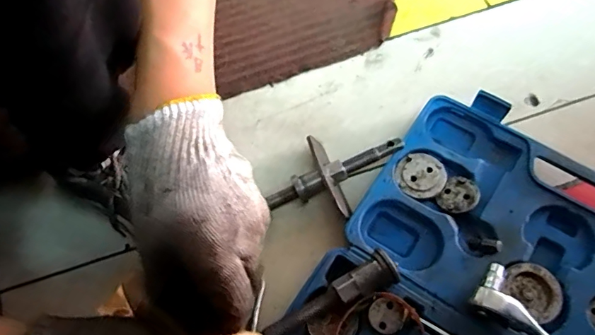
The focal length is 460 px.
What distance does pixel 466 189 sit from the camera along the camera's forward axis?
47.0 centimetres

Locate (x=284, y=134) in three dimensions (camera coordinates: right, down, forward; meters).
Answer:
(-0.015, -0.037, 0.519)

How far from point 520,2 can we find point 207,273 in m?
0.556

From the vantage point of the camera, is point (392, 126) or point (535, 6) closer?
point (392, 126)

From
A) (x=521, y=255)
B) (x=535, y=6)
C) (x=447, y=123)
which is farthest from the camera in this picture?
(x=535, y=6)

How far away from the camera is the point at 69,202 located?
0.505 metres

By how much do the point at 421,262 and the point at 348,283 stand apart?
90 mm

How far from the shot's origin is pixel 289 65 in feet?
1.834

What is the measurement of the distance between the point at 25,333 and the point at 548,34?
61.4 cm

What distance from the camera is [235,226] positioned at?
245 millimetres

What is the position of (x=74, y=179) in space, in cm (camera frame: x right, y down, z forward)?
(-19.7, 1.1, 40.0)

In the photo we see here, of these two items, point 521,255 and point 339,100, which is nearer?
point 521,255

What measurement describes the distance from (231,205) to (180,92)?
76mm

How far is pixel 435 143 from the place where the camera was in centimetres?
49.6

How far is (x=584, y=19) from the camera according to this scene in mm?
588

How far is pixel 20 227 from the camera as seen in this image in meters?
0.486

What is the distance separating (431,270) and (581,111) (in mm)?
269

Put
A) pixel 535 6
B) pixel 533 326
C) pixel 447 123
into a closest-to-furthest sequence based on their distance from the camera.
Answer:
pixel 533 326 → pixel 447 123 → pixel 535 6

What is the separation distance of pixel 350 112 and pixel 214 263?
33.5cm

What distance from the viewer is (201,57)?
285 millimetres

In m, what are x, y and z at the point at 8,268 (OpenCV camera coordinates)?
(-0.300, 0.105, 0.465)

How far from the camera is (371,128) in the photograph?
52.8 centimetres
